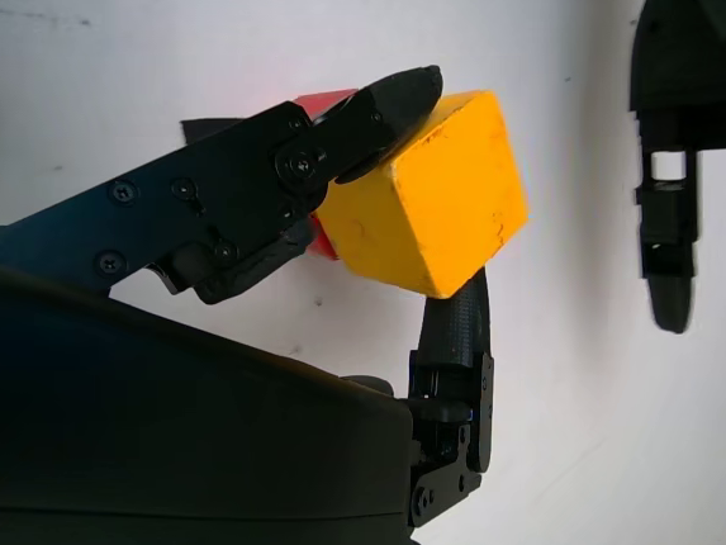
Work out how far the spot at [675, 508] is from the camera's viewpoint. Use centimetres.
56.3
What is the range offset of the spot at [511, 494] behind the spot at [298, 271] (centimetres)?
14.2
How far into the scene is the spot at [213, 123], counting from the camera (centimetres)?
20.2
Determine whether the spot at [649, 327] is positioned farther from the camera than the spot at [290, 34]. (yes/no)
Yes.
Range to the spot at [90, 205] (centimetres)?
7.1
From the spot at [298, 271], how far is the spot at [649, 327] (centimetres)?
34.0
